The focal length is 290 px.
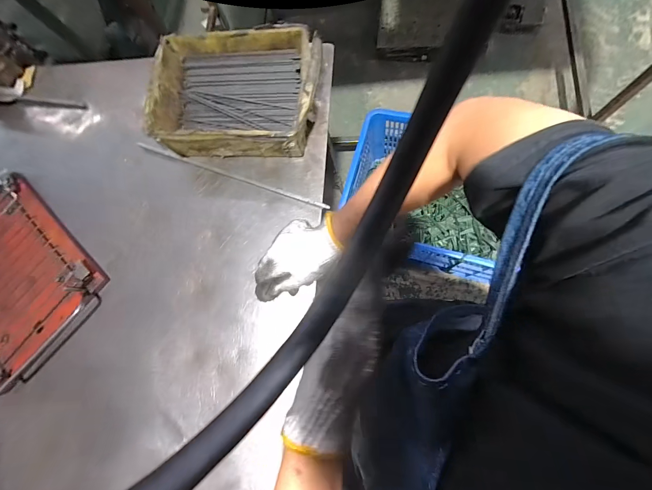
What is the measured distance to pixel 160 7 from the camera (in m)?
1.312

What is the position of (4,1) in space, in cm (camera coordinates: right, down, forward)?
(-148.4, -111.9, 135.9)

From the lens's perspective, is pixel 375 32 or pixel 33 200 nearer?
pixel 33 200

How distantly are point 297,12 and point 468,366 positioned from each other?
177.8 centimetres

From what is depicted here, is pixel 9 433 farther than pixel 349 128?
No

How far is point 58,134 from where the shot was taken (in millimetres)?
556

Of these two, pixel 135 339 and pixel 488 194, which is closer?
pixel 488 194

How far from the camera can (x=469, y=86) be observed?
1.196 meters

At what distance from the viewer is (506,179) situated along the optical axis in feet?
0.579

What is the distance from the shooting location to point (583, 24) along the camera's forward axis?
1197 mm

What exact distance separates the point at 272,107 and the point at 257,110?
0.025 m

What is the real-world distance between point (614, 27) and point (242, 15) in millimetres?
1576

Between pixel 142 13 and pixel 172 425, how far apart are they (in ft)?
6.049

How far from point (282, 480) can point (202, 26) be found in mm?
1681

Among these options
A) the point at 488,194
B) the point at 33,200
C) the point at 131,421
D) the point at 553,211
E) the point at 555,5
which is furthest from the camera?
the point at 555,5

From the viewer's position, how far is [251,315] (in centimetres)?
43.7

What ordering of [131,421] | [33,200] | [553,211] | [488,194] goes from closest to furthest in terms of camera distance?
[553,211], [488,194], [131,421], [33,200]

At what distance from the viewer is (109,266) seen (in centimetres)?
53.5

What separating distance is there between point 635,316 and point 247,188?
45.0 cm

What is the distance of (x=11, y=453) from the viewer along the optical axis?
0.442 metres

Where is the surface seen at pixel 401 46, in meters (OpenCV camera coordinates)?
(0.316, -0.827, 1.230)

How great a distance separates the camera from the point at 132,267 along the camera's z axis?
481 millimetres

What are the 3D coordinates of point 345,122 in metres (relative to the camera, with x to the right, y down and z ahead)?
(0.082, -0.519, 1.253)
